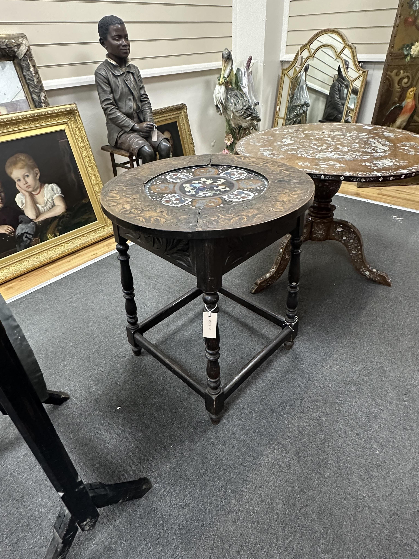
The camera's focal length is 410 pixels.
### Estimate depth: the majolica stork figure.
[a] 24.0 meters
[b] 11.9 meters
[c] 3.0 meters
[d] 5.9 meters
c

### Estimate depth: the bronze sculpture of seated boy.
[a] 2.4 meters
[b] 1.1 meters
a

### Estimate depth: the surface at column 189, row 447.
[a] 4.4 meters
[b] 0.7 meters
[c] 1.3 meters
[d] 2.4 meters
c

### Estimate depth: the surface at column 57, row 52.
[a] 2.3 meters
[b] 4.5 meters
a

### Estimate depth: the surface at column 59, row 115.
[a] 4.2 meters
[b] 2.2 meters
[c] 8.2 meters
[d] 15.7 meters
b

### Estimate depth: the surface at column 276, row 63.
[a] 5.6 meters
[b] 3.4 meters
[c] 9.4 meters
[d] 15.6 meters
b

